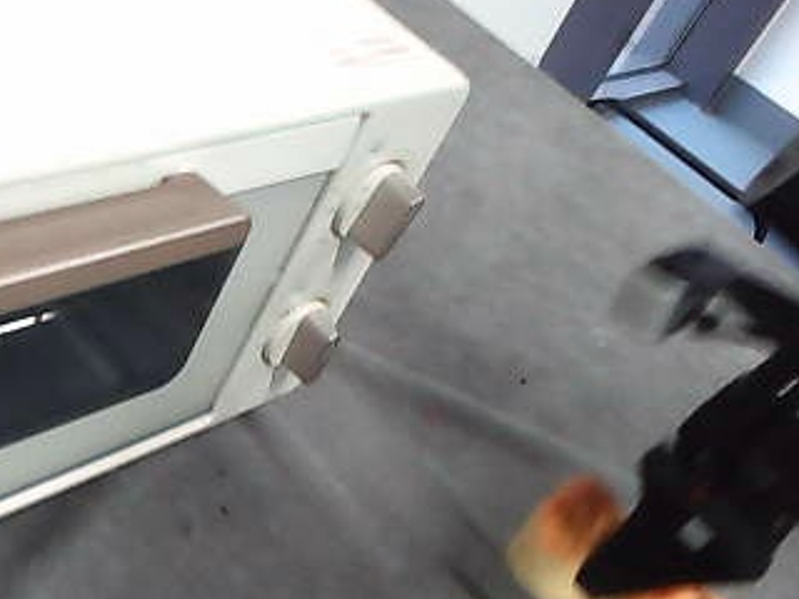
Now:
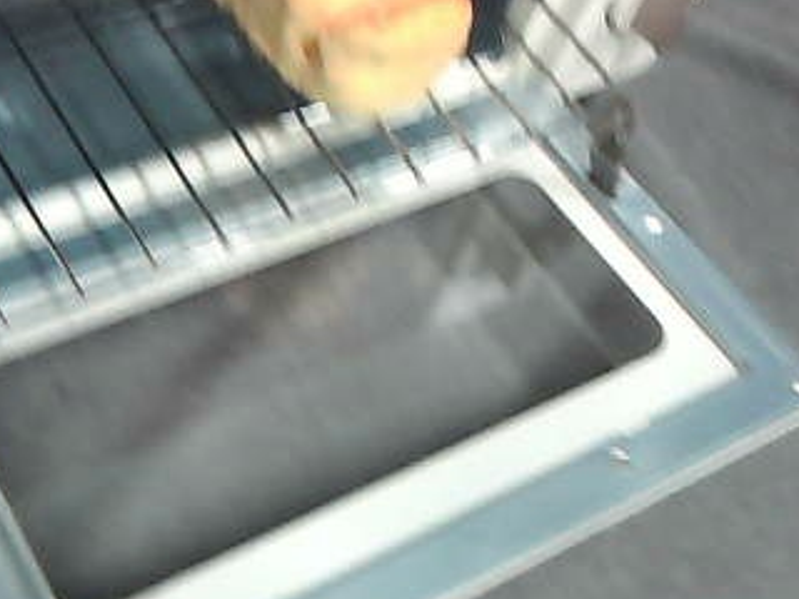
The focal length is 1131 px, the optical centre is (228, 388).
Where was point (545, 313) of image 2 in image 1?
out of view
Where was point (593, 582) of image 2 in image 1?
out of view
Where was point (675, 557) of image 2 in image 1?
out of view
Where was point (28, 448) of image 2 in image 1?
out of view
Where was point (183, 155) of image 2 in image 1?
out of view
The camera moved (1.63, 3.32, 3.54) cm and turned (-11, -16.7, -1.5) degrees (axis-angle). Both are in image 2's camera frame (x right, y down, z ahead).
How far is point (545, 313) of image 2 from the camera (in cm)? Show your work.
In image 1: out of view, so can't triangulate
Depth ≈ 43.1 cm
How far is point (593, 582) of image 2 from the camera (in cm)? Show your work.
In image 1: out of view, so can't triangulate
Depth ≈ 37.4 cm
